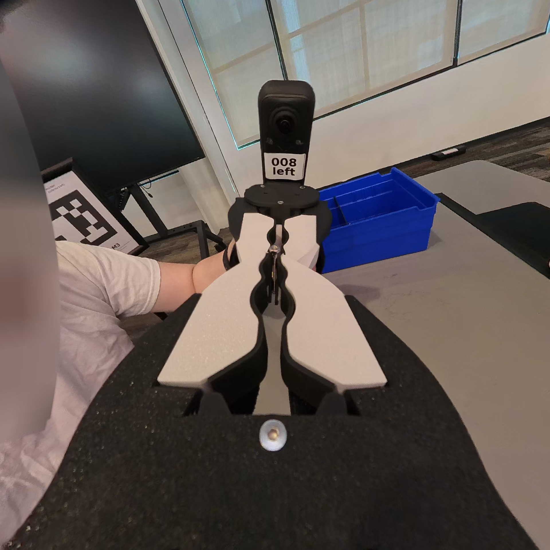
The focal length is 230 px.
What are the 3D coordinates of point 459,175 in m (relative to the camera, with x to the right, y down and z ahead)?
(0.492, -0.265, 0.615)

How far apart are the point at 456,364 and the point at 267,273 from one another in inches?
11.48

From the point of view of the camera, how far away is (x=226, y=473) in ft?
0.141

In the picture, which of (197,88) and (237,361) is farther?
(197,88)

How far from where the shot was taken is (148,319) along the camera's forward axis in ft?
5.479

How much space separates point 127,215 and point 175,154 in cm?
195.0

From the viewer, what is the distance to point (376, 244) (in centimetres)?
43.1

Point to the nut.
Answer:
[273,249]

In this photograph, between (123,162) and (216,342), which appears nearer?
(216,342)

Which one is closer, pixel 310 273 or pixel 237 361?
pixel 237 361

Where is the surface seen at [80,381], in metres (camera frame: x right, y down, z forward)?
(-0.284, 0.156, 0.338)

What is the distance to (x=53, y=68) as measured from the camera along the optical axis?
4.080 ft

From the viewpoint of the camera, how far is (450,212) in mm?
507

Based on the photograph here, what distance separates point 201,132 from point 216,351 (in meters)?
2.697

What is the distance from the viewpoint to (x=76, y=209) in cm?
66.9

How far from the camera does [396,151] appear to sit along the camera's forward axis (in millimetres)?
2587

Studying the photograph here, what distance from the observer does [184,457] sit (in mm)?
45

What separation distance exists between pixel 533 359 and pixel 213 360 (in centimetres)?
36.3
